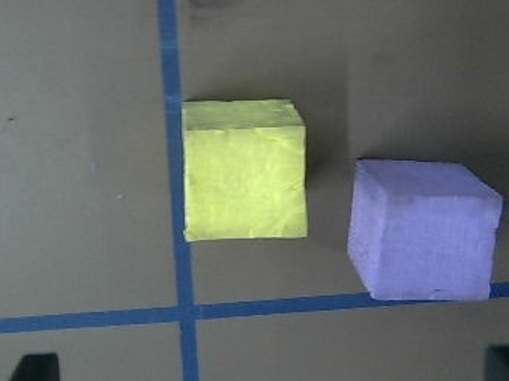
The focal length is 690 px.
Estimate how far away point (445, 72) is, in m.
0.391
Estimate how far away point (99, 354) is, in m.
0.430
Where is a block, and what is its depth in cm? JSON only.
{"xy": [427, 218], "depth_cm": 34.7}
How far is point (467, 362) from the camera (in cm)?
43.8
